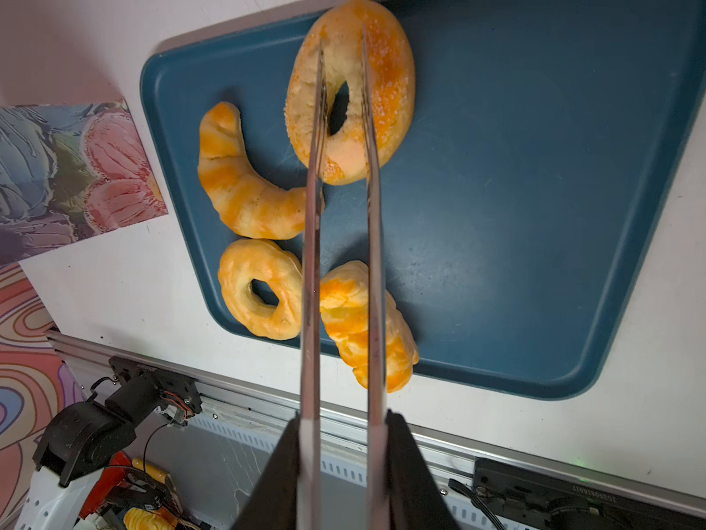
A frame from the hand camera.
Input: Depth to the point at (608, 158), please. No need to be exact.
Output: around 19 centimetres
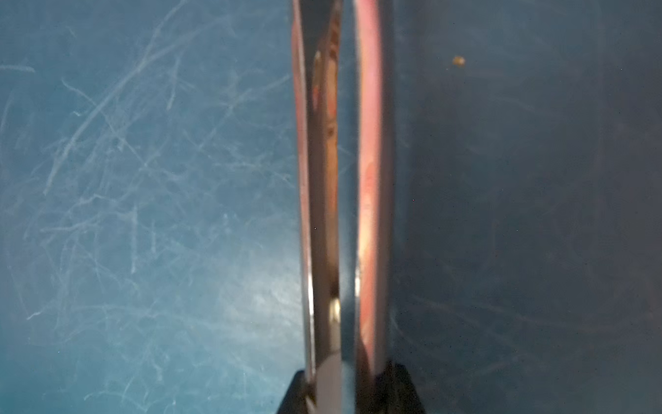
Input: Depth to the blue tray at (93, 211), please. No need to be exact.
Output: around 13 centimetres
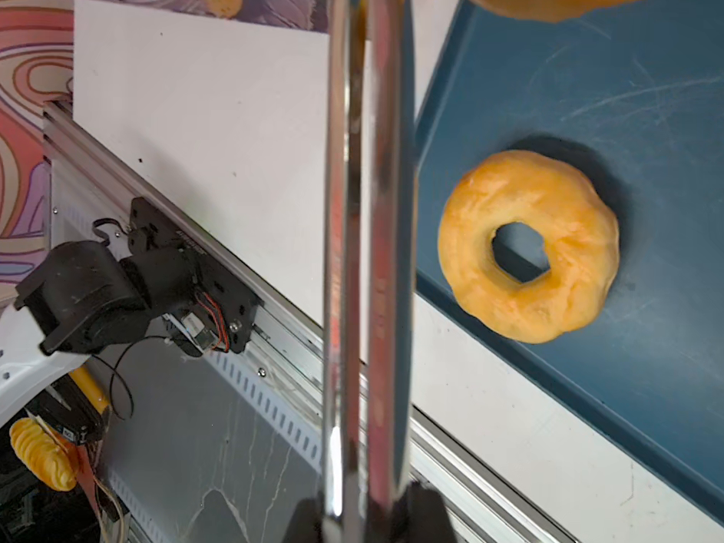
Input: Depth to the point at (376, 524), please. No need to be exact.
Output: around 8 centimetres
